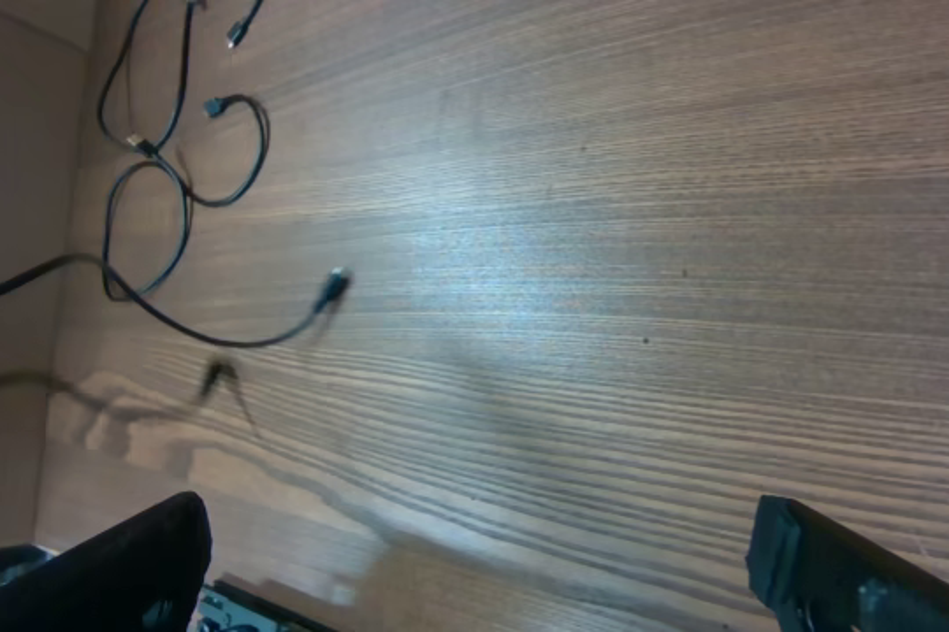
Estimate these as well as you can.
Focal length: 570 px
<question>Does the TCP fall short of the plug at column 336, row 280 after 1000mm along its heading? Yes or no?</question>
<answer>no</answer>
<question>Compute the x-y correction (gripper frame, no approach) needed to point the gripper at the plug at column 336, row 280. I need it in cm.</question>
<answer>Go 13.9cm left and 11.1cm down.</answer>
